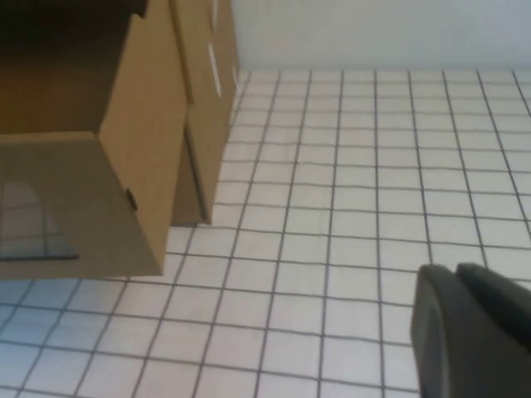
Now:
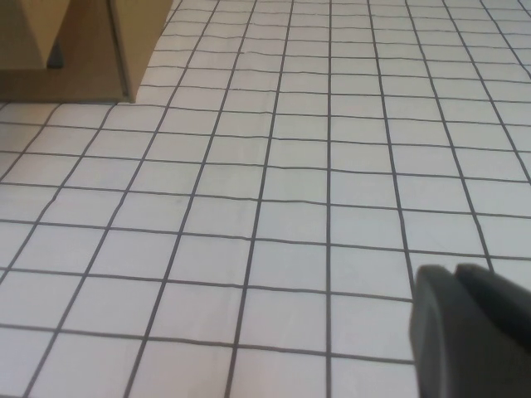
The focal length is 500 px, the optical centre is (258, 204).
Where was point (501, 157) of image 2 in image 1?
out of view
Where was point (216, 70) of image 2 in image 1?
[277, 184]
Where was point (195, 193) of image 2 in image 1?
[268, 326]
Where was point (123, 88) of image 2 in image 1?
[201, 213]
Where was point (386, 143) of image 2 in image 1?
hidden
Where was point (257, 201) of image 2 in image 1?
[321, 335]
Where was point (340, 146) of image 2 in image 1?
[389, 273]
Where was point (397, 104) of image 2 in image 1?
[439, 224]
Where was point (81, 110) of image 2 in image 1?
[168, 234]
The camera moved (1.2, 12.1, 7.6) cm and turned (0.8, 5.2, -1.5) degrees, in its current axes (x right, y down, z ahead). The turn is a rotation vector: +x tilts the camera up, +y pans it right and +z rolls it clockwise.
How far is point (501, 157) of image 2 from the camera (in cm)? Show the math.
Match in image 1: out of view, so can't triangulate
Estimated depth ≈ 38.6 cm
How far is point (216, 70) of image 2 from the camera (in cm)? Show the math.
Match in image 1: (277, 184)
Lens distortion: small
Without the rotation = (277, 184) rotated by (-0.8, -5.2, 1.5) degrees = (232, 191)
Shift in y = 191 − 70 = 121 px
Pixels from centre = 191 − 204 = -13 px
Depth = (focal length × move down − pixels from centre × move ahead) / shift = (500 × 12.1 − (-13) × 7.6) / 121 = (6050 − (-98.8)) / 121 = 6148.8 / 121 = 50.8 cm
